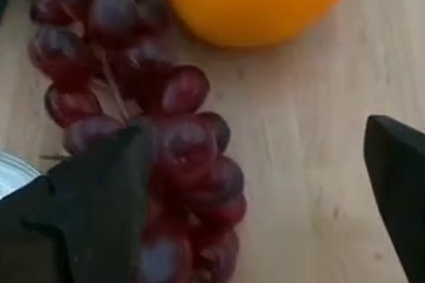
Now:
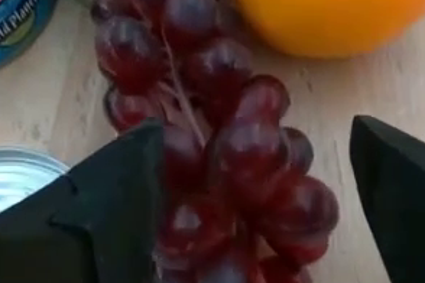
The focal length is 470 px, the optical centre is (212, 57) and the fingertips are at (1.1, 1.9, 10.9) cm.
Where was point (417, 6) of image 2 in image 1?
out of view
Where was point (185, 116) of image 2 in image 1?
[119, 107]
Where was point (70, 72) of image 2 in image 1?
[21, 71]
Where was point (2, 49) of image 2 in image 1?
out of view
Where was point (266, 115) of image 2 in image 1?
[187, 102]
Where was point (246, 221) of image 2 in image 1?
[178, 199]
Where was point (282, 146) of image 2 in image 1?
[208, 132]
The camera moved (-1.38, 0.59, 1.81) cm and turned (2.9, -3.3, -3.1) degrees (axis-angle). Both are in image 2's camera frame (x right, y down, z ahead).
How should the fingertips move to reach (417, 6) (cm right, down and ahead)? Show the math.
Match in image 1: out of view, so can't triangulate
Depth ≈ 14.2 cm
Right of the camera = (x - centre x) * depth / focal length = (417 - 212) * 14.2 / 470 = 6.2 cm
Down from the camera = (y - centre y) * depth / focal length = (6 - 57) * 14.2 / 470 = -1.5 cm
From the fingertips = (right, down, depth) - fingertips = (6.2, -1.5, 14.2) - (1.1, 1.9, 10.9) = (5.1, -3.4, 3.3) cm
Would closing now pinch that exact spot? no
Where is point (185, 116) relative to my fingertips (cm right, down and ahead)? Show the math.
Match in image 1: (119, 107)
Lens distortion: small
Without the rotation = (119, 107) rotated by (-2.9, 3.3, 3.1) degrees = (143, 126)
Shift in x = 143 - 185 = -42 px
Pixels from centre = 143 - 212 = -69 px
Depth = (focal length * move right - pixels from centre * move ahead) / shift = (470 * (-1.38) - (-69) * 1.81) / (-42) = (-648.6 - (-124.89)) / (-42) = -523.71 / (-42) = 12.5 cm
Right of the camera = (x - centre x) * depth / focal length = (185 - 212) * 12.5 / 470 = -0.7 cm
Down from the camera = (y - centre y) * depth / focal length = (116 - 57) * 12.5 / 470 = 1.6 cm
From the fingertips = (right, down, depth) - fingertips = (-0.7, 1.6, 12.5) - (1.1, 1.9, 10.9) = (-1.8, -0.3, 1.6) cm
Would closing now pinch that exact spot? no
